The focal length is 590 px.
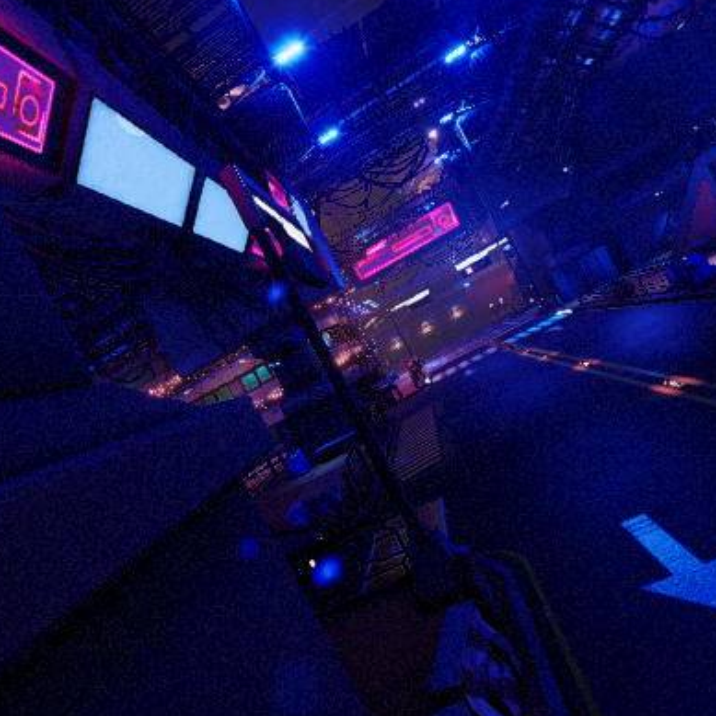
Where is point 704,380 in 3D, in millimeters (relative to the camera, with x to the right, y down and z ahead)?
(7483, 569, 13778)

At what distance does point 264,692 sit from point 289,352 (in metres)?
27.6

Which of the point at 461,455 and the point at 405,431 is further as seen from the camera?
the point at 405,431

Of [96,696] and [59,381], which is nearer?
[96,696]

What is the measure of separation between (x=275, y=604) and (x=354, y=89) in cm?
3766

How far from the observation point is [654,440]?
11603 millimetres

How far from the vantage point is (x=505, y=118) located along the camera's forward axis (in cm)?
3616

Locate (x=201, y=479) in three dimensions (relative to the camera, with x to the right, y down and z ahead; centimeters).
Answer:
(-85, 66, 305)

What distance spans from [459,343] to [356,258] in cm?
1884

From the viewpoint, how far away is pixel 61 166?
8.83 metres

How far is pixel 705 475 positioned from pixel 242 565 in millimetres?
8155

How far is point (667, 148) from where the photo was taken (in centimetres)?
4847

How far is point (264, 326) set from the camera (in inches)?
1178

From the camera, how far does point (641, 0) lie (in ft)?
76.3

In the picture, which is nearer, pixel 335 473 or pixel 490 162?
pixel 335 473

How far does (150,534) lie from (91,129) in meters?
9.08

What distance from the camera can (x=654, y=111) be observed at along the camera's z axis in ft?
155

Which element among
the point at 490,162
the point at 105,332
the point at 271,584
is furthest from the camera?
the point at 490,162

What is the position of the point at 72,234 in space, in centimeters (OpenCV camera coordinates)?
(-793, -337, 1593)

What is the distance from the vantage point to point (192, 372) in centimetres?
3201

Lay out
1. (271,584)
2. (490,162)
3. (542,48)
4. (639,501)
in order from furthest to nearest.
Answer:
(490,162) > (542,48) > (639,501) > (271,584)

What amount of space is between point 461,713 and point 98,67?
10820 mm

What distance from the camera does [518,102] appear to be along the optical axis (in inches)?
1308
